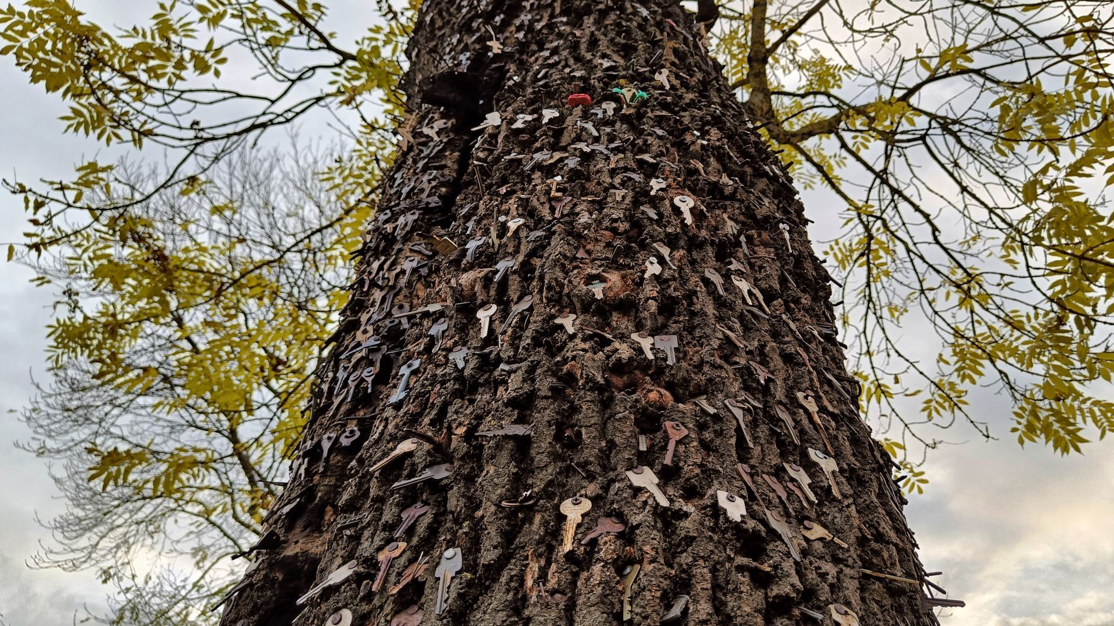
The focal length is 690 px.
> Check the length of the metal key at (445, 576).
Options: 9.2 cm | 5.0 cm
5.0 cm
